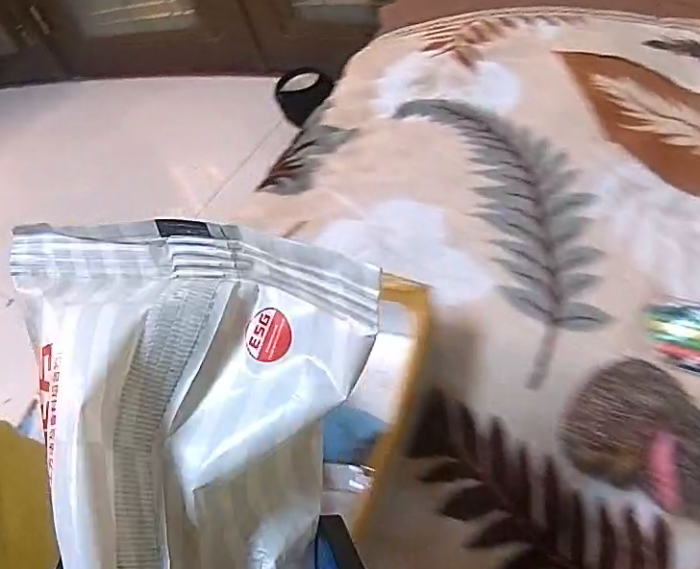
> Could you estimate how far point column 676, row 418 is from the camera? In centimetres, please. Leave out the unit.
20
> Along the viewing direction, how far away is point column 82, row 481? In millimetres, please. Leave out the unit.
81
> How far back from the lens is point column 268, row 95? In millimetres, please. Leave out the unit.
1338
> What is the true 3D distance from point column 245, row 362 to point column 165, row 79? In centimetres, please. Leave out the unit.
165
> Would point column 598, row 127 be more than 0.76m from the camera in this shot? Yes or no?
no
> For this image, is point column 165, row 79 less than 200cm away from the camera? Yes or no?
yes
